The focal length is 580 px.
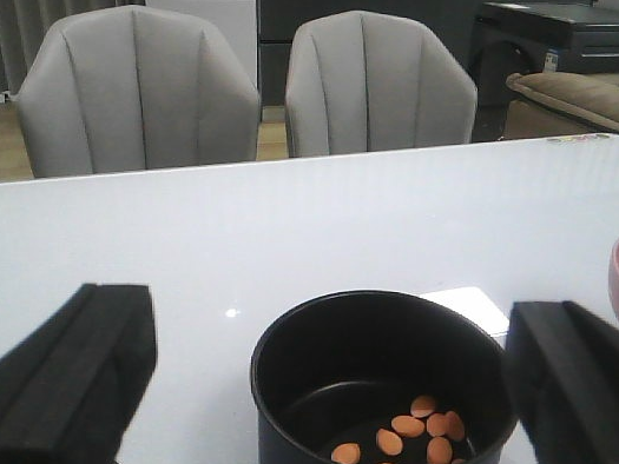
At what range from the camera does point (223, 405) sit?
460 mm

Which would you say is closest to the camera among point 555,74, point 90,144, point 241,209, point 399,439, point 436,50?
point 399,439

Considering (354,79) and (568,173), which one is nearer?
(568,173)

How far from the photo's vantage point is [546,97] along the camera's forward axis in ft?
5.64

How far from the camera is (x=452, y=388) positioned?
1.428 ft

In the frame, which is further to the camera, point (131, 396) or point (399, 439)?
point (399, 439)

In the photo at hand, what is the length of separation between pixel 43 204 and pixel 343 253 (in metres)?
0.40

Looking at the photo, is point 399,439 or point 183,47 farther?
point 183,47

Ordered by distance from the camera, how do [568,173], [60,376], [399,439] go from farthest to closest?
1. [568,173]
2. [399,439]
3. [60,376]

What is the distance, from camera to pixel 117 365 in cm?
10.0

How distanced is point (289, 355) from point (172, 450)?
103 mm

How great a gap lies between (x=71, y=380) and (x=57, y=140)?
1210mm

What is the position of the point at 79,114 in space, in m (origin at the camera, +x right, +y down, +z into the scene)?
(-0.483, -0.248, 1.231)

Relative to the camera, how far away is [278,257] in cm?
66.4

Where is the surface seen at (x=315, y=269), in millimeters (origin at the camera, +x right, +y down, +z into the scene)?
(7, 41, 643)

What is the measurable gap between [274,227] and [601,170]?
0.56 m

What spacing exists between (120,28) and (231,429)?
106.5 cm

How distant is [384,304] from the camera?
443 millimetres

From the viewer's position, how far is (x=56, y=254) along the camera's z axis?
0.66m

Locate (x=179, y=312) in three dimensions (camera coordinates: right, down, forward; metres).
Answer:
(-0.124, 0.077, 0.569)

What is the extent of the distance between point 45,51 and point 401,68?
2.570 ft

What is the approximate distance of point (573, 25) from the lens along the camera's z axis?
1834 mm

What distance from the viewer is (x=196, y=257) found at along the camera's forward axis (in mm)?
660
